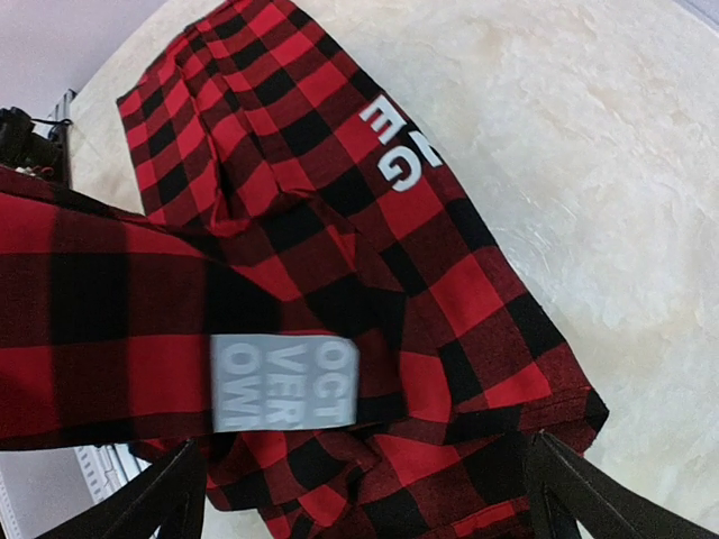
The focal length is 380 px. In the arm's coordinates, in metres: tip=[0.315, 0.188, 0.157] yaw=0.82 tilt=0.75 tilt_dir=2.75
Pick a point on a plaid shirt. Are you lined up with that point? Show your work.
Plaid shirt: pixel (306, 210)
Spot straight below the gripper: (435, 409)
Offset right in the picture ≈ -0.084 m
Offset up in the picture ≈ 0.139 m
Picture right, in the arm's axes = (cos(yaw), sin(yaw)) = (cos(0.82), sin(0.82)) = (0.682, 0.731)
Picture up, in the arm's axes = (-sin(yaw), cos(yaw)) = (-0.731, 0.682)
Move = offset right · picture right + offset up · picture up = -0.084 · (0.682, 0.731) + 0.139 · (-0.731, 0.682) = (-0.159, 0.033) m
New position = tip + move = (0.315, 0.188) + (-0.159, 0.033) = (0.156, 0.221) m
Distance to move = √((-0.159)² + 0.033²) = 0.162 m
Lined up (within 0.02 m)? 0.162 ≥ 0.02, so no
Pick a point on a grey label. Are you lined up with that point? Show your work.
Grey label: pixel (275, 382)
Spot straight below the gripper: (435, 409)
Offset right in the picture ≈ -0.067 m
Offset up in the picture ≈ 0.020 m
Picture right, in the arm's axes = (cos(yaw), sin(yaw)) = (cos(0.82), sin(0.82)) = (0.682, 0.731)
Picture up, in the arm's axes = (-sin(yaw), cos(yaw)) = (-0.731, 0.682)
Move = offset right · picture right + offset up · picture up = -0.067 · (0.682, 0.731) + 0.020 · (-0.731, 0.682) = (-0.060, -0.035) m
New position = tip + move = (0.315, 0.188) + (-0.060, -0.035) = (0.255, 0.153) m
Distance to move = √((-0.060)² + (-0.035)²) = 0.069 m
Lined up (within 0.02 m)? 0.069 ≥ 0.02, so no
